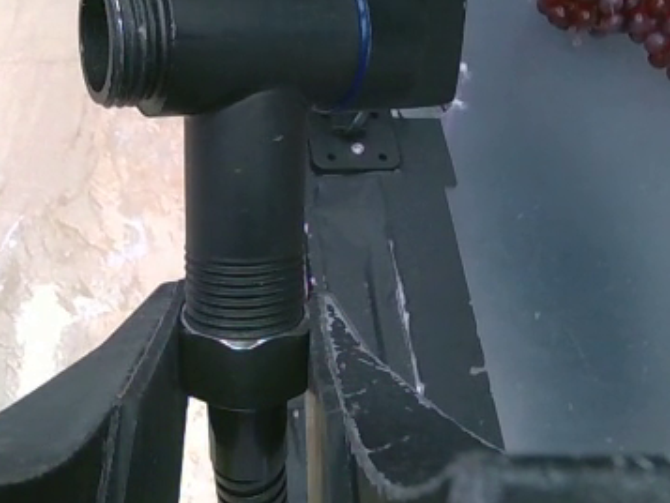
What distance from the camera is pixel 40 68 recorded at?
1.815 ft

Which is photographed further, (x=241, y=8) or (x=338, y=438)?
(x=241, y=8)

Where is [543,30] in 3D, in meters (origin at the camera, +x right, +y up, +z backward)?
(0.193, 0.205, -0.675)

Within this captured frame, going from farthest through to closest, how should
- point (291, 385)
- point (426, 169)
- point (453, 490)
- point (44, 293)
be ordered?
point (426, 169) > point (44, 293) > point (291, 385) > point (453, 490)

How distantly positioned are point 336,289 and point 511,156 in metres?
0.19

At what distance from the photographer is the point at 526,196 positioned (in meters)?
0.58

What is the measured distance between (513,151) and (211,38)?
525 mm

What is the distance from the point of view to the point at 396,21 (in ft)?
0.38

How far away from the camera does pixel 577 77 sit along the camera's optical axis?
0.66 metres

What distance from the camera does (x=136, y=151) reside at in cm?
53.6

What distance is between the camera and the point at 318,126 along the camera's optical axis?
0.56 m

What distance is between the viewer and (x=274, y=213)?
116 millimetres

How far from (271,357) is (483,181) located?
1.572 feet

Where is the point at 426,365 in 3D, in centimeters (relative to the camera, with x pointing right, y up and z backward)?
(6.0, -7.4, -49.5)

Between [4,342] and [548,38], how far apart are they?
52.6 cm

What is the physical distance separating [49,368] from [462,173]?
1.087ft

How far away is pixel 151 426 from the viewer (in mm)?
93

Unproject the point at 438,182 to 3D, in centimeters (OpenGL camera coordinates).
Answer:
(7.9, 5.3, -56.7)

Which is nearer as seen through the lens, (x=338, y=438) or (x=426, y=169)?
(x=338, y=438)

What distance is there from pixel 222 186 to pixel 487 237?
1.507 ft

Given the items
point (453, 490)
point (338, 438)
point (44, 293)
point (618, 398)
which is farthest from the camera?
point (618, 398)

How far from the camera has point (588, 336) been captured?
1.738ft
